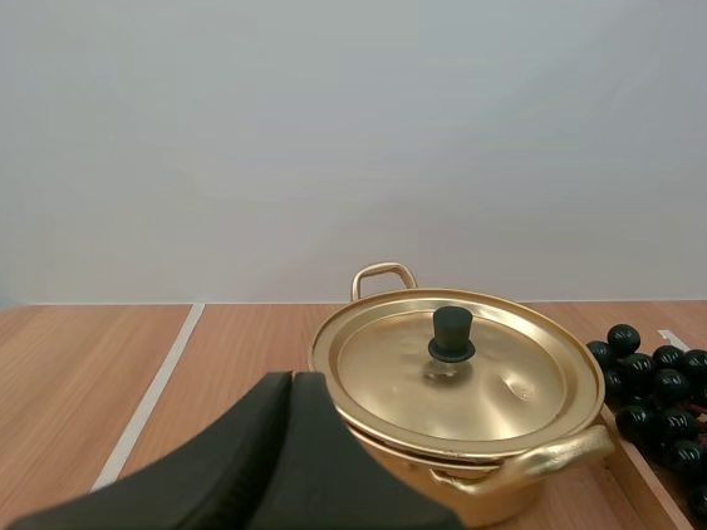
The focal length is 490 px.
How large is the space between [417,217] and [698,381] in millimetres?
255

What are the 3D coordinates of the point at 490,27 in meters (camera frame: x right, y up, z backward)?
(0.111, 0.193, -0.396)

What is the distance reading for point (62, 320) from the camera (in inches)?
18.58

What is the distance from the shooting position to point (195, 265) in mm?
486

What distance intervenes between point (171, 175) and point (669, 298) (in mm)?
515

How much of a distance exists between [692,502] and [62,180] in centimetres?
52.8

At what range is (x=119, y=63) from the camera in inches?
15.93

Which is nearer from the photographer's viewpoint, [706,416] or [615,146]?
[706,416]

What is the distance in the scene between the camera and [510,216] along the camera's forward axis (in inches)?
18.46

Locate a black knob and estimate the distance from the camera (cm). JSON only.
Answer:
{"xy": [453, 334], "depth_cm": 27.8}

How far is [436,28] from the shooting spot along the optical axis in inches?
15.60

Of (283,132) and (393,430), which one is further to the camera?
(283,132)

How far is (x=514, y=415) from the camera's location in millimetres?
248

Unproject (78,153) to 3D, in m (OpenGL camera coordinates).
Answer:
(-0.250, 0.101, -0.437)

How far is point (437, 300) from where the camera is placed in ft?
1.179

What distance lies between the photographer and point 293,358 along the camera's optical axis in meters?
0.417

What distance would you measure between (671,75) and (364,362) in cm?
36.3

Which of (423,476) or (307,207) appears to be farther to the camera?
(307,207)
